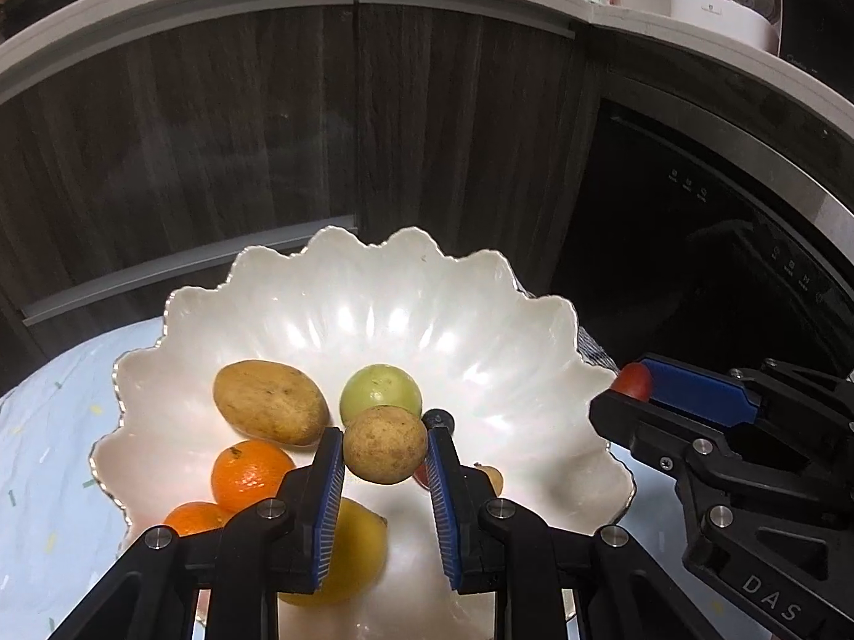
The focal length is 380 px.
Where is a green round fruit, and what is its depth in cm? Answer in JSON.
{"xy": [382, 385], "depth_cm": 20.2}
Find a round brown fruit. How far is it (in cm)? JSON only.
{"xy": [384, 444], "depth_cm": 10.7}
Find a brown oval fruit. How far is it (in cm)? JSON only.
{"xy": [269, 400], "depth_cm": 20.4}
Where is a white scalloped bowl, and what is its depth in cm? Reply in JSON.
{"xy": [451, 317], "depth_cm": 26.8}
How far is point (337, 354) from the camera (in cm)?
27.3
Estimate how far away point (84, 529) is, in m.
0.166
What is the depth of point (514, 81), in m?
0.438
